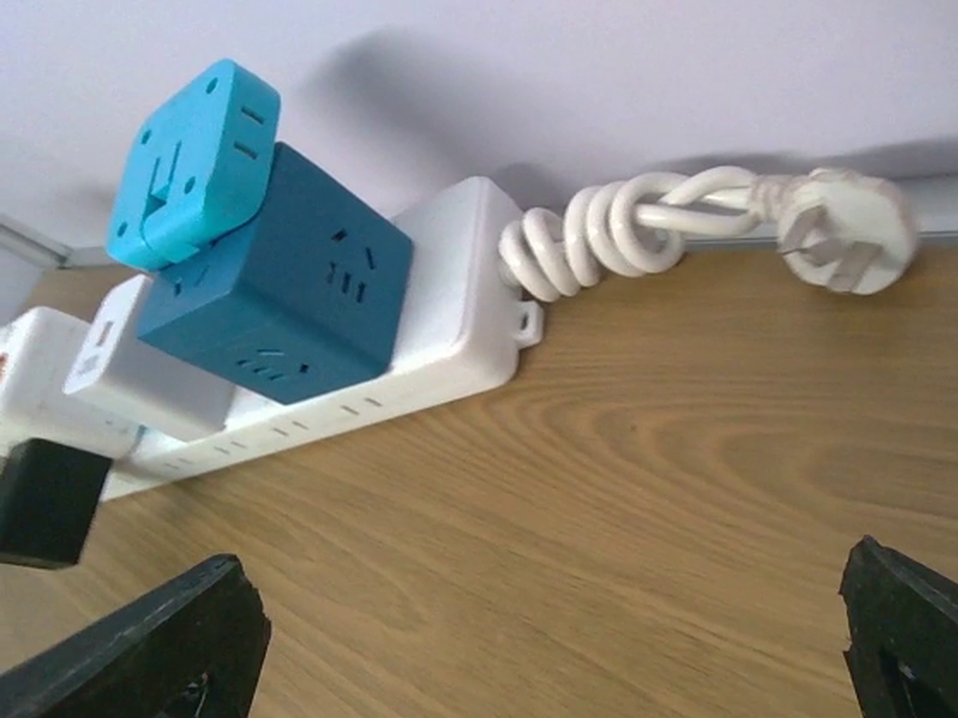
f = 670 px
Question: If you push the blue cube at (287, 309) toward the centre of the photo, on which side of it are you, left or right?
Answer: left

Question: In the camera's view, which way, left or right, should the blue cube at (287, 309) be pushed to move it toward the gripper?
Answer: right

